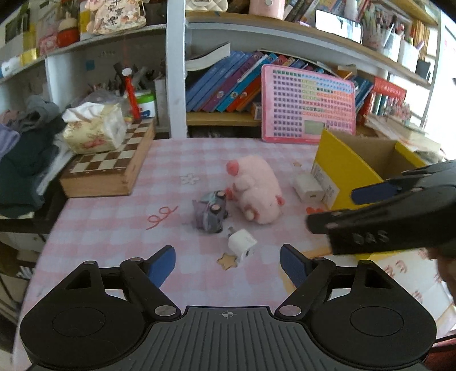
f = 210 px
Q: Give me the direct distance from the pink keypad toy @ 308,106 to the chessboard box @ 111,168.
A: 51.8cm
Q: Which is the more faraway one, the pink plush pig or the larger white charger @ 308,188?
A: the larger white charger
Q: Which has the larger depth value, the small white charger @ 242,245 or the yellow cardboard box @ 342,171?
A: the yellow cardboard box
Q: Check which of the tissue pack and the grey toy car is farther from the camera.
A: the tissue pack
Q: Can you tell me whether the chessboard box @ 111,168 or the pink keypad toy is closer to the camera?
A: the chessboard box
